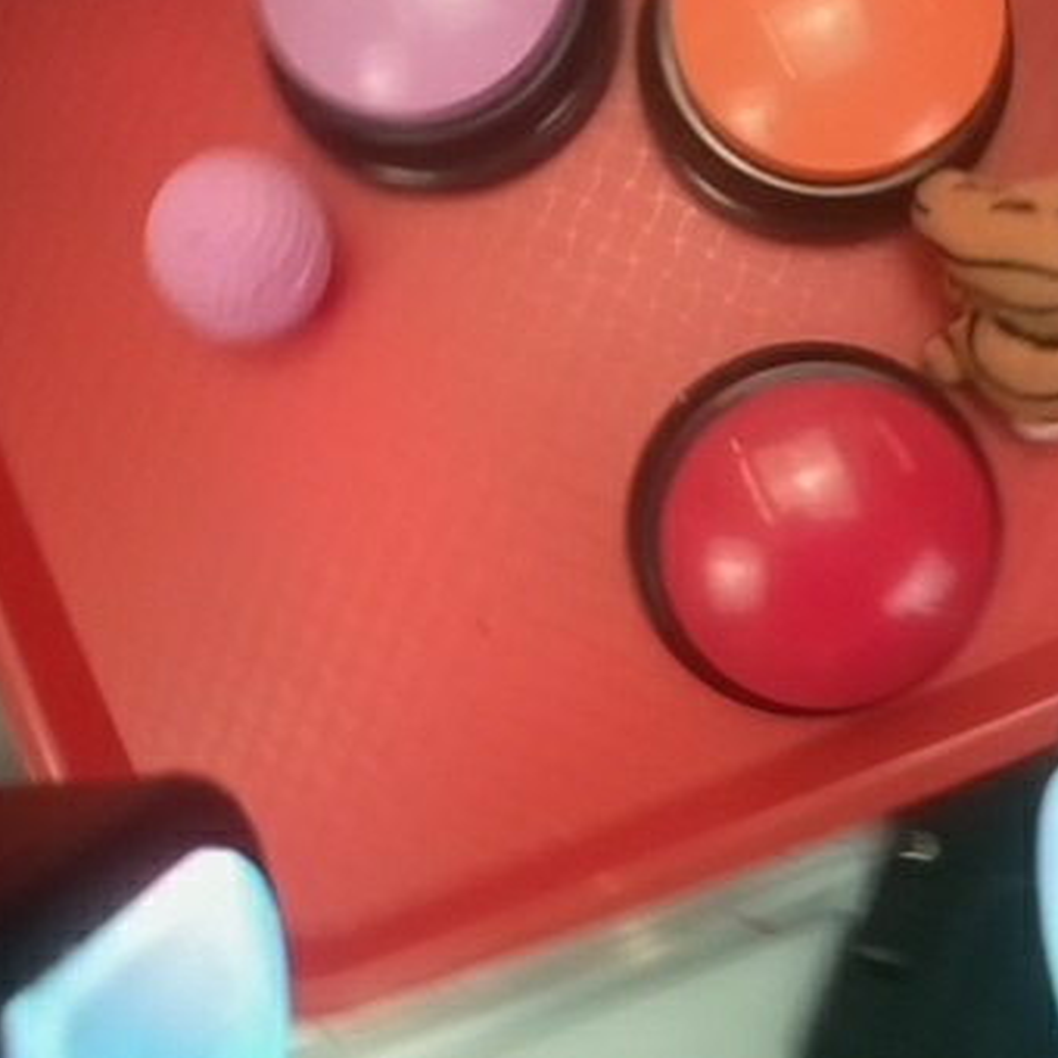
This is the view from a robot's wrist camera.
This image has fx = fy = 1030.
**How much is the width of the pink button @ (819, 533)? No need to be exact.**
81 mm

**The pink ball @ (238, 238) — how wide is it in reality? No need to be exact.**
39 mm

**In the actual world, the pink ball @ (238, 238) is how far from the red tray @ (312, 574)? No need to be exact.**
83 mm

